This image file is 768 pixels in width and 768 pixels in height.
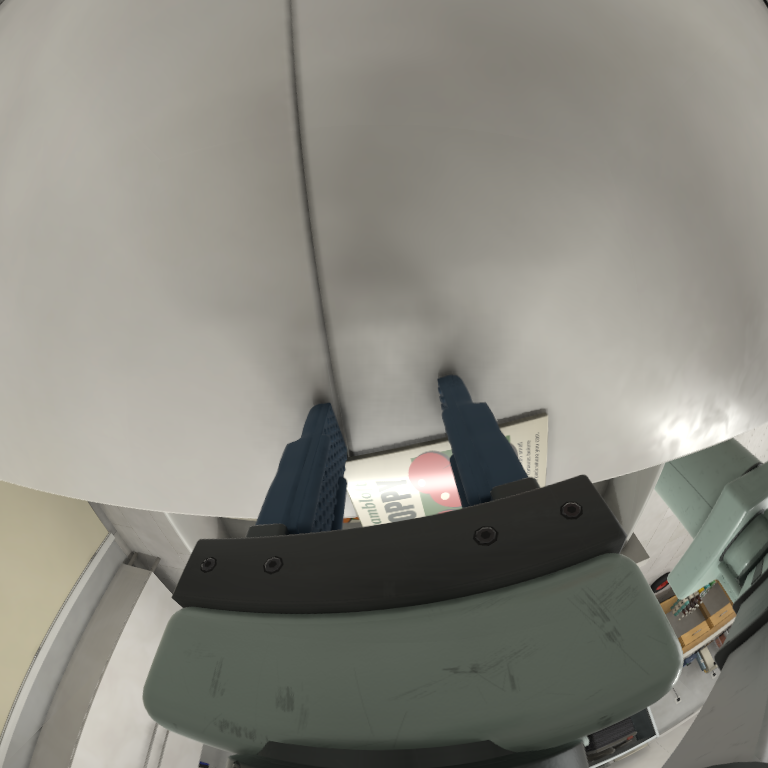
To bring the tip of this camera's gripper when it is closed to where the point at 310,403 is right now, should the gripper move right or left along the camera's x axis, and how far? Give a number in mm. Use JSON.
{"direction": "left", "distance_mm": 37}

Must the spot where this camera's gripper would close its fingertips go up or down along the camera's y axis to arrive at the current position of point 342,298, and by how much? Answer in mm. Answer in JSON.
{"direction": "up", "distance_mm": 50}

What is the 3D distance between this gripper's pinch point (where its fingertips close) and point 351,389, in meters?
0.022

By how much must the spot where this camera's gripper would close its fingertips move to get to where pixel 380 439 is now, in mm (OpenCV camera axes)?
(-4, 12, 6)

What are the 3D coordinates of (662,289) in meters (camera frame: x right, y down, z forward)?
(0.146, -0.050, 0.125)

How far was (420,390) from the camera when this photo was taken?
0.486 feet

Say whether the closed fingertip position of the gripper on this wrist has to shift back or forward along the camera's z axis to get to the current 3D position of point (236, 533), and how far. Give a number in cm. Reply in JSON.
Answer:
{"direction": "forward", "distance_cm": 23.6}

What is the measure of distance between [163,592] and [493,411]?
8.354 ft

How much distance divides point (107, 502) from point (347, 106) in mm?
308

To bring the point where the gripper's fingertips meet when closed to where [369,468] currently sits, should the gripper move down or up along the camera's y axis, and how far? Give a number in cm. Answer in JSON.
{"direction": "down", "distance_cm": 2.7}

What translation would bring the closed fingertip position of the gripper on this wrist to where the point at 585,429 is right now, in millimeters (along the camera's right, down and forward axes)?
(109, 10, 6)

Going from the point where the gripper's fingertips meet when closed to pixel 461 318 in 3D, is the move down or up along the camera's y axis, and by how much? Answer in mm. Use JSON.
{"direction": "up", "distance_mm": 42}

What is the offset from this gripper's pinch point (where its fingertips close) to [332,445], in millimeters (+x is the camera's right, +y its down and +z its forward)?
(-24, 11, -19)

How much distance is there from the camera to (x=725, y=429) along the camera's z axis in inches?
6.49

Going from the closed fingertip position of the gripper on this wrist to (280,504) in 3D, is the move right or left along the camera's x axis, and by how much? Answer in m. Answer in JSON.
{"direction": "left", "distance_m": 0.033}

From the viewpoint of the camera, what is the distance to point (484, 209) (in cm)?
11.5

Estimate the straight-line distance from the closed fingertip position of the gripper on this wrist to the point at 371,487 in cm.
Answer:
4.3

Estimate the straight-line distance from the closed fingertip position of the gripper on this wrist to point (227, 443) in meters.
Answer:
0.088

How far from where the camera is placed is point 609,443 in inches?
6.43

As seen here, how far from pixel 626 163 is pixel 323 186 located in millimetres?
140
